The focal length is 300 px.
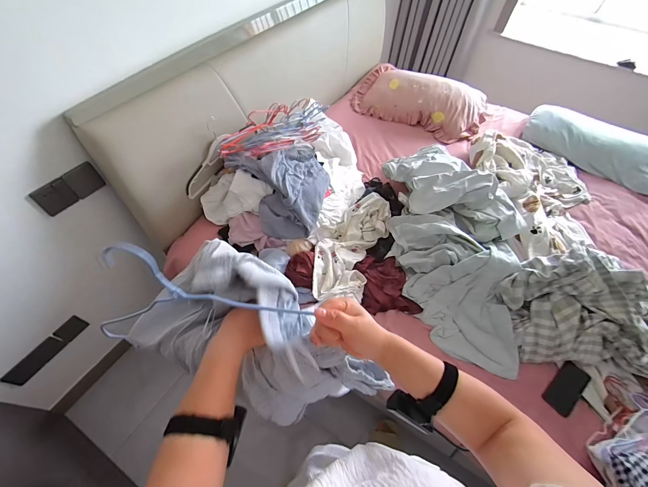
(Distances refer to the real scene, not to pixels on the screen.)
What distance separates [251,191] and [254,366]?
716 mm

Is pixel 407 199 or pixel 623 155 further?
pixel 623 155

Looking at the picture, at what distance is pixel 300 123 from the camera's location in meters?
1.279

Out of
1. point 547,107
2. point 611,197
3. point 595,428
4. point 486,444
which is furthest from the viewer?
point 547,107

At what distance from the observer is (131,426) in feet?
4.896

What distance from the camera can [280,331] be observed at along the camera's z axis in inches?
17.03

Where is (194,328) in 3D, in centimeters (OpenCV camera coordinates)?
(-21.4, 14.0, 48.8)

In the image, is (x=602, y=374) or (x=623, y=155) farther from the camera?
(x=623, y=155)

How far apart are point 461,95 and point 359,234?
1.120 m

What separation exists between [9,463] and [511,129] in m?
2.617

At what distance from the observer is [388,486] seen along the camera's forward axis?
0.944 ft

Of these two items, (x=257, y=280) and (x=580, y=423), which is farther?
(x=580, y=423)

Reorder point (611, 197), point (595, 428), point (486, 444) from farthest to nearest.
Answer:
1. point (611, 197)
2. point (595, 428)
3. point (486, 444)

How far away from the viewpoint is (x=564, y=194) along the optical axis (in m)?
1.417

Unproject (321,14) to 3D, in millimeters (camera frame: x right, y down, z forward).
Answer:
(-14, -1200, 1550)

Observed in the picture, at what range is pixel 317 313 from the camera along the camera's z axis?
14.99 inches

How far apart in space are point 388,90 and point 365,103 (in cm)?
16.0

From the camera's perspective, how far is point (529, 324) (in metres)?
0.928

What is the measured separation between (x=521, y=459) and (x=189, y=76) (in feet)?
3.882

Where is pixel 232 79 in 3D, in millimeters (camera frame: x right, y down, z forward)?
(-467, -832, 1502)

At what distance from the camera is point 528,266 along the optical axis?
100.1 cm

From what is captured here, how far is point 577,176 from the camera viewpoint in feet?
4.926

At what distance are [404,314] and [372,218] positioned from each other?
403mm
